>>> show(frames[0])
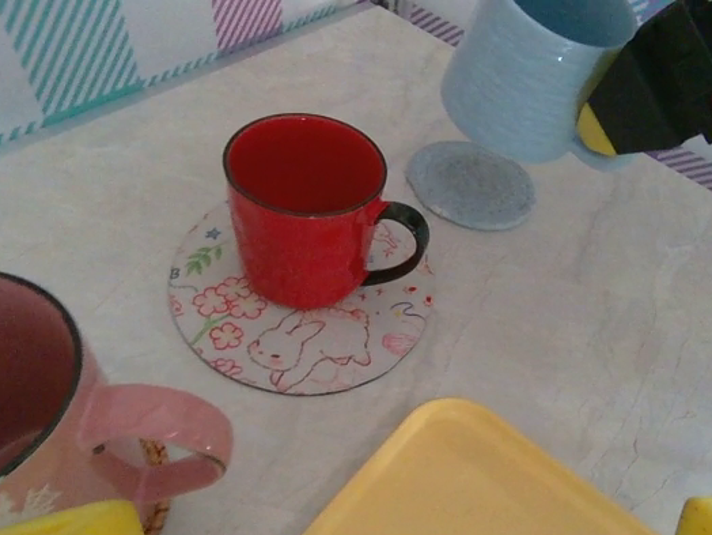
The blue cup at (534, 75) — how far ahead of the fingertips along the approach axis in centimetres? Approximately 26.6 cm.
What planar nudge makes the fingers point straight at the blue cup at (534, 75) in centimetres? Needs 7.4 cm right and 6.9 cm up to point at the blue cup at (534, 75).
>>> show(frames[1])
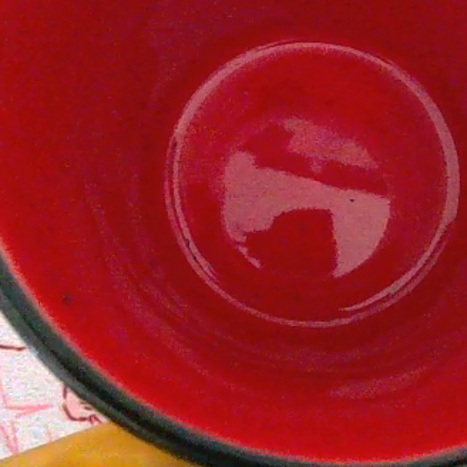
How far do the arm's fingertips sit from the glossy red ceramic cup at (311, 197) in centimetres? approx 6.0 cm
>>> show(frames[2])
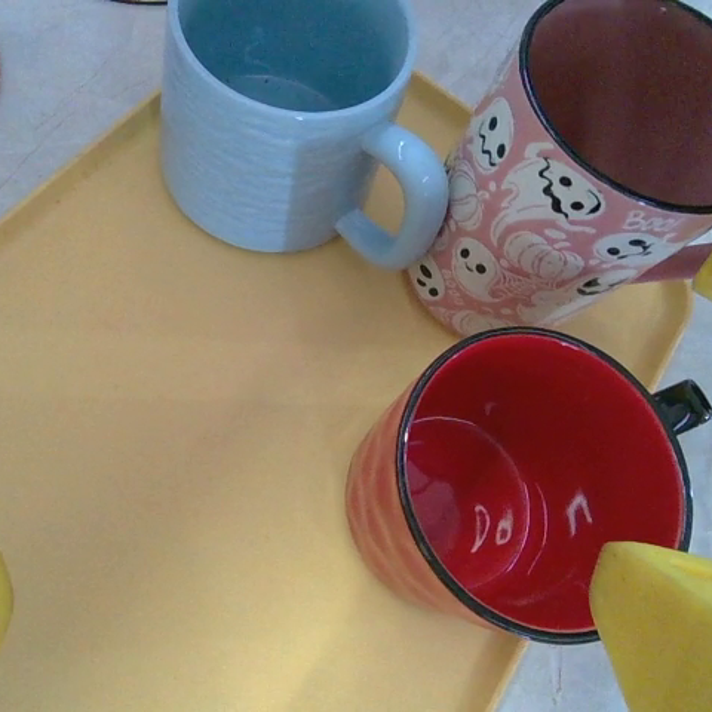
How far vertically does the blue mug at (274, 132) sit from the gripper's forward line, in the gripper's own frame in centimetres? Around 5.5 cm up, I think.
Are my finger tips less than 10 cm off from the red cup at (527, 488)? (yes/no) no
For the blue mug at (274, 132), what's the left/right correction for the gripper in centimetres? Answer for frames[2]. Something like 0.7 cm left.
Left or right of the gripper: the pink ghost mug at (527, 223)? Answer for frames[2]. Should be right.
